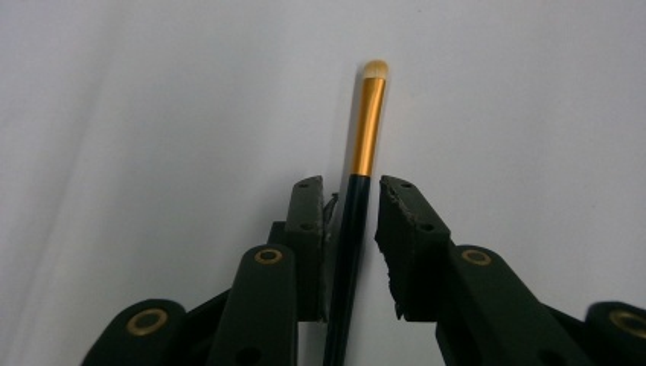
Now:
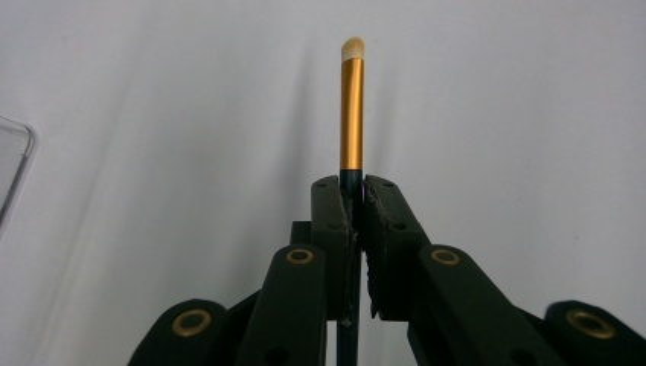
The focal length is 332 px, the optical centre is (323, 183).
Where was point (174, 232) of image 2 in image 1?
[167, 250]
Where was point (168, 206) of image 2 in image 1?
[158, 217]
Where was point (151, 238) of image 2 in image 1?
[137, 259]
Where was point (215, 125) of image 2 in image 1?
[218, 112]
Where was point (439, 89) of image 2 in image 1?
[496, 68]
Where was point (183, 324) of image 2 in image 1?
on the gripper
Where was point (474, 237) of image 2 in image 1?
[541, 251]
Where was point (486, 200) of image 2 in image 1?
[555, 206]
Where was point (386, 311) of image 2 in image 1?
on the gripper
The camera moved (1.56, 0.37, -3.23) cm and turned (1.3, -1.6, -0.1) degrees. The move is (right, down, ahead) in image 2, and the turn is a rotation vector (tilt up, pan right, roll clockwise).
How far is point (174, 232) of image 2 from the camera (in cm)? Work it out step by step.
Same point in image 1: (167, 250)
Lens distortion: small
Without the rotation = (167, 250) rotated by (-1.3, 1.6, 0.1) degrees = (177, 257)
Shift in y = 257 − 232 = 25 px
Pixels from centre = 257 − 183 = 74 px
Depth = (focal length × move down − pixels from centre × move ahead) / shift = (332 × 0.37 − 74 × (-3.23)) / 25 = (122.84 − (-239.02)) / 25 = 361.86 / 25 = 14.5 cm
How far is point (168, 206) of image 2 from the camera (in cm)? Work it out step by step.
Same point in image 1: (158, 217)
Lens distortion: small
Without the rotation = (158, 217) rotated by (-1.3, 1.6, 0.1) degrees = (169, 224)
Shift in y = 224 − 206 = 18 px
Pixels from centre = 224 − 183 = 41 px
Depth = (focal length × move down − pixels from centre × move ahead) / shift = (332 × 0.37 − 41 × (-3.23)) / 18 = (122.84 − (-132.43)) / 18 = 255.27 / 18 = 14.2 cm
